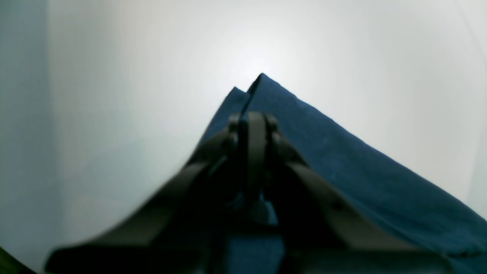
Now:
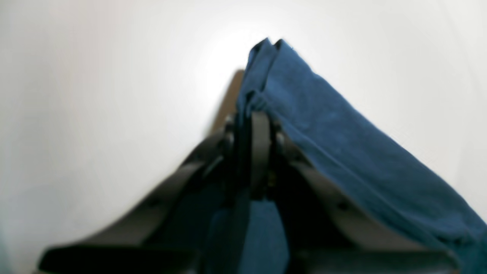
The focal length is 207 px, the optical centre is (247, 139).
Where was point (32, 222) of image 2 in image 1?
[96, 178]
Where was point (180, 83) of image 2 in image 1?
[217, 62]
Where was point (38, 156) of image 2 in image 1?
[100, 123]
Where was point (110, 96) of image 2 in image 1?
[159, 73]
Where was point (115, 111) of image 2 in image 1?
[163, 86]
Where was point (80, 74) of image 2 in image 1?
[134, 54]
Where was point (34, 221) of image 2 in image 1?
[97, 178]
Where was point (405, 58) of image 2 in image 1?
[423, 42]
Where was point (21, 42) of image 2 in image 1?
[85, 27]
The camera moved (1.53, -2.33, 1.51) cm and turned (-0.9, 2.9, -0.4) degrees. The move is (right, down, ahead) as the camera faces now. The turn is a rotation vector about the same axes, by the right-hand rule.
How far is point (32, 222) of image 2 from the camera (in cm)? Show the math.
Same point in image 1: (96, 178)
Lens distortion: too large to triangulate
Depth by eye ≈ 11.1 cm
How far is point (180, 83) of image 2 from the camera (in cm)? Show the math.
Same point in image 1: (217, 62)
Lens distortion: small
Without the rotation = (217, 62) rotated by (0.9, -2.9, 0.4) degrees = (207, 57)
Disparity in x = 207 - 180 = 27 px
Pixels from centre = 207 - 247 = -40 px
Depth = (focal length × move right - pixels from centre × move ahead) / disparity = (207 × 1.53 - (-40) × 1.51) / 27 = (316.71 - (-60.4)) / 27 = 377.11 / 27 = 14.0 cm
